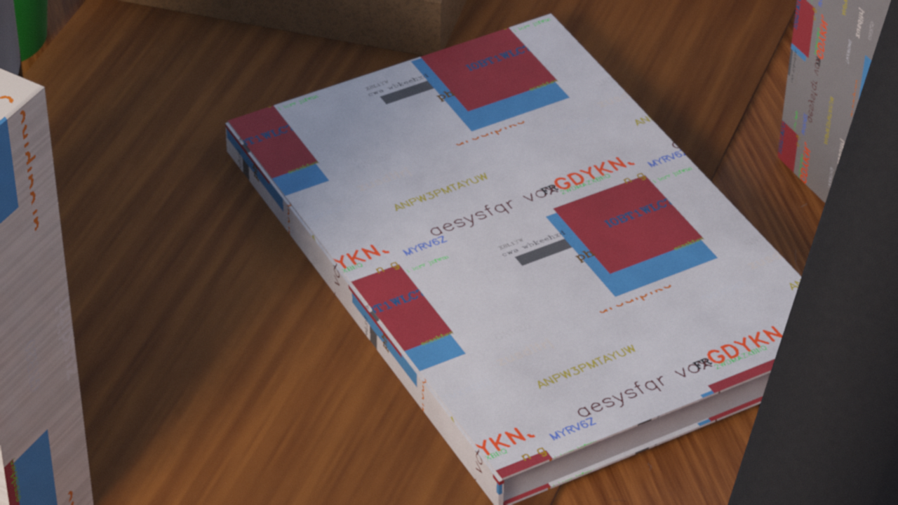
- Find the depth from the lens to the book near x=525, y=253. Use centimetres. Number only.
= 102.4
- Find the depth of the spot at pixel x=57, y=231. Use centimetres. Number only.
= 85.2
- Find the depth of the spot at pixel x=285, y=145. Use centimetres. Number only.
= 107.0
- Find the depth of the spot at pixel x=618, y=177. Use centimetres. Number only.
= 105.8
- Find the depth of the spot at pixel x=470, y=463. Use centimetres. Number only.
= 95.6
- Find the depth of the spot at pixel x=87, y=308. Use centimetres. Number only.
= 102.2
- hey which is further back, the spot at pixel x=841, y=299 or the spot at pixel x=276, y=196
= spot at pixel x=276, y=196
